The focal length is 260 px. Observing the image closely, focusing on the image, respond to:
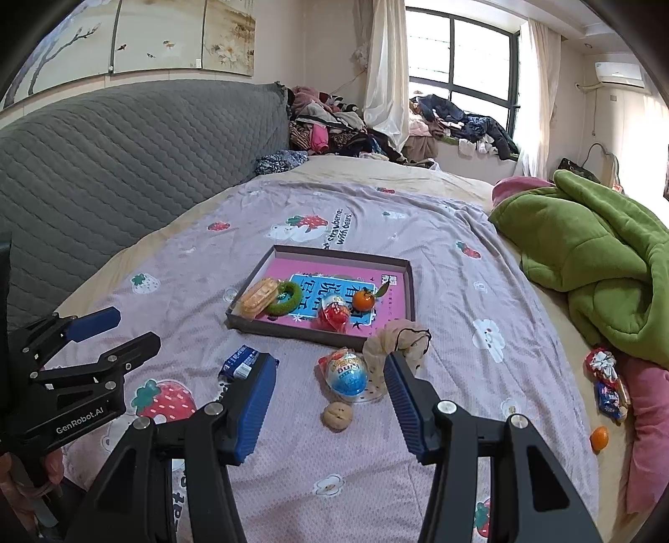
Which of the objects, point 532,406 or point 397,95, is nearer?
point 532,406

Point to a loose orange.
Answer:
(599, 437)

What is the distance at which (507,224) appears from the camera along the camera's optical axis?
664mm

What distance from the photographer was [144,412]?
256mm

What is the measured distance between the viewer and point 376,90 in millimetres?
1854

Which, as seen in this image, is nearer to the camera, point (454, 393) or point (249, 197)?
point (454, 393)

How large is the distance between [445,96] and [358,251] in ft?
10.476

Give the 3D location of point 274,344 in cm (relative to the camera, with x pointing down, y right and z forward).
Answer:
(8.0, -8.8, 38.1)

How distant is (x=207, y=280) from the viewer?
19.29 inches

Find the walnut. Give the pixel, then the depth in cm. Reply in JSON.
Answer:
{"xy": [337, 416], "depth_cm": 26.9}

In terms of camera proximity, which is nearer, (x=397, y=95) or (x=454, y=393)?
(x=454, y=393)

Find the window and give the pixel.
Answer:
[481,61]

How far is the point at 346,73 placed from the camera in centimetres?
190.5

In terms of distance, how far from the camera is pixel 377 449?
25.1cm

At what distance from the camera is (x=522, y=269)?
0.565 m

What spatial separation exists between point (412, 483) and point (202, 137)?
126.8 centimetres

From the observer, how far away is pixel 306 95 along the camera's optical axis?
1592 millimetres

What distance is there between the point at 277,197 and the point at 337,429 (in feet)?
2.573

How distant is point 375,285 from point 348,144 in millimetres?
1650

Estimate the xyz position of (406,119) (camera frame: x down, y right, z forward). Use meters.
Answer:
(-1.686, 0.723, 2.009)
